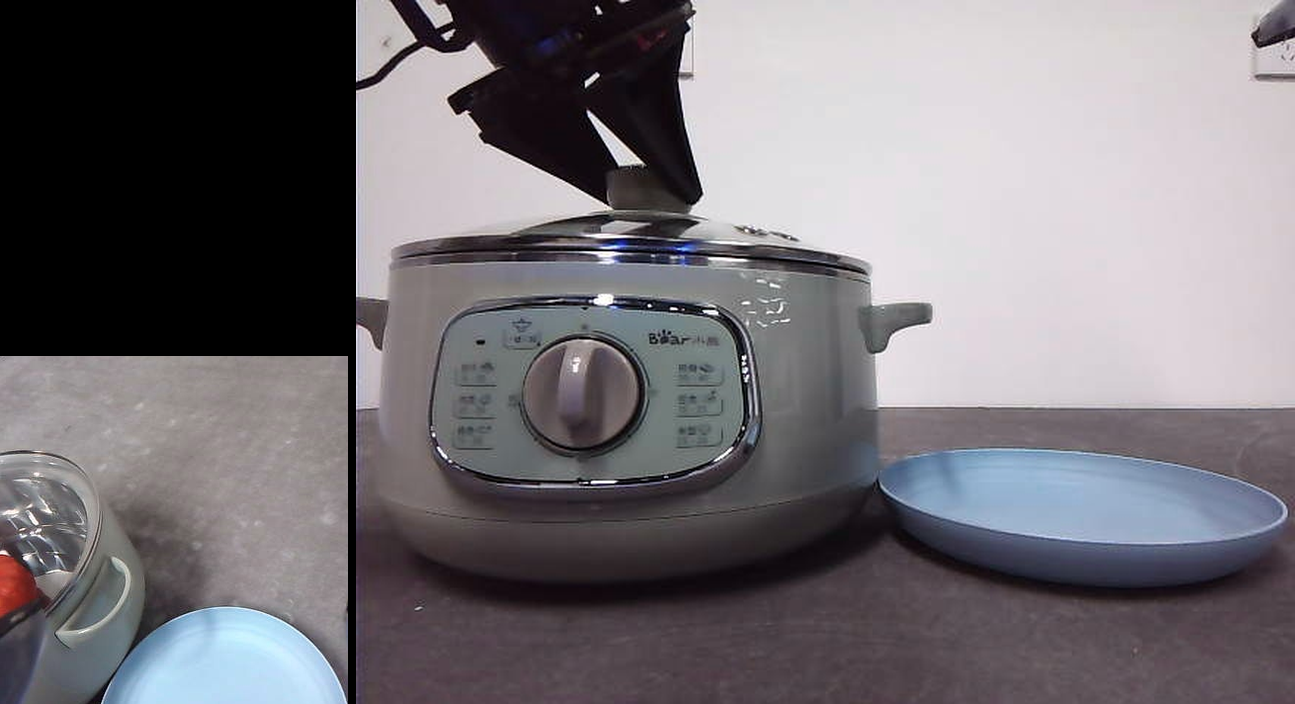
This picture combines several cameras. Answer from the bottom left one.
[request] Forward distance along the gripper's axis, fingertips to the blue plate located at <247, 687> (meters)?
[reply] 0.189
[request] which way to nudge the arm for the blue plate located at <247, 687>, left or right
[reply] right
